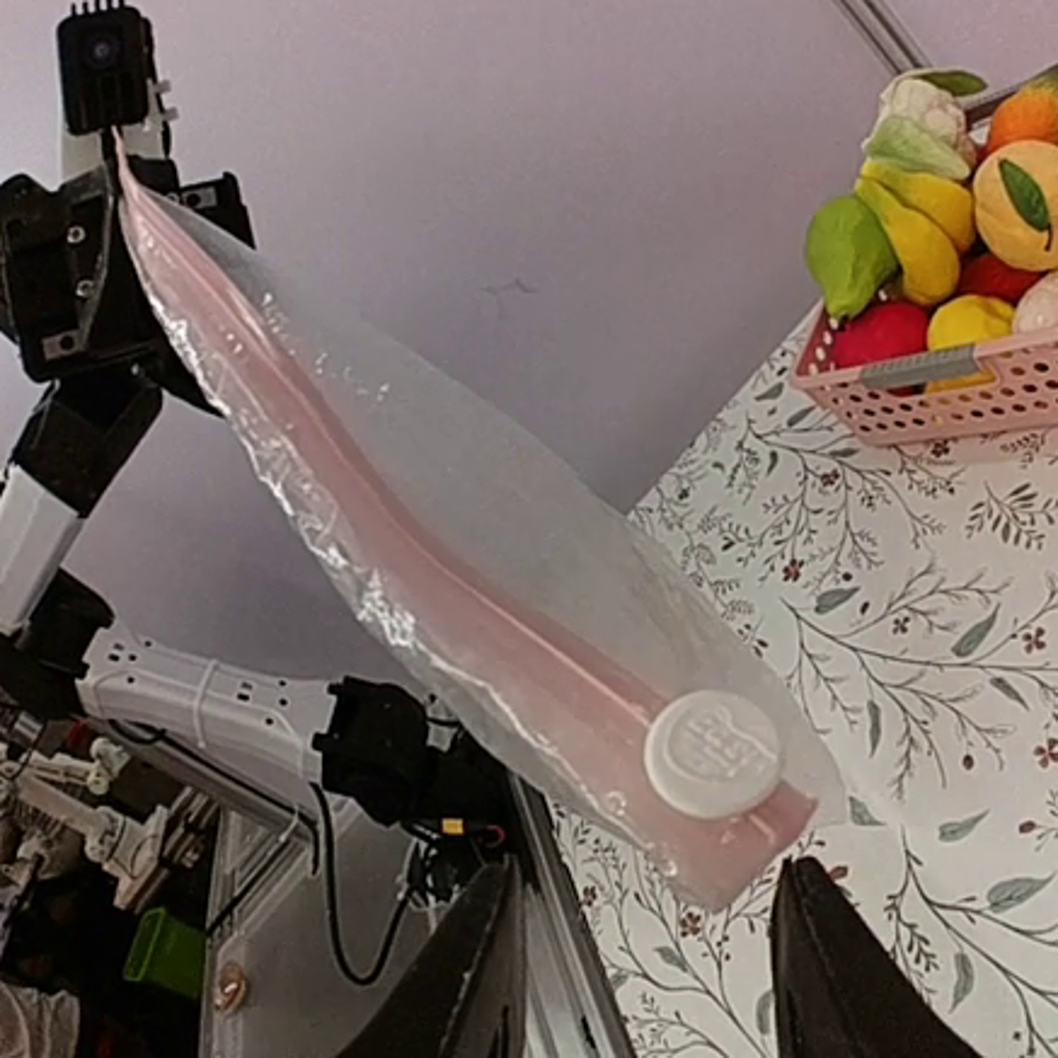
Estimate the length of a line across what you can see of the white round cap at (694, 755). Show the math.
True size ≈ 1.5 cm
Opposite edges: (645, 755), (783, 755)
Apparent size = 783 − 645 = 138 px
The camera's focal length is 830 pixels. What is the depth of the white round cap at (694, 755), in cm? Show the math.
Depth = focal length × true size ÷ apparent size = 830 × 1.5 ÷ 138 = 9.0 cm
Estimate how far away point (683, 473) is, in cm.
73.2
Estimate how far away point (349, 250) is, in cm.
65.7
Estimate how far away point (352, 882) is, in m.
0.686
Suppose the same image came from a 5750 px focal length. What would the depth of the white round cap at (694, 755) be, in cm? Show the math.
Depth = focal length × true size ÷ apparent size = 5750 × 1.5 ÷ 138 = 62.5 cm
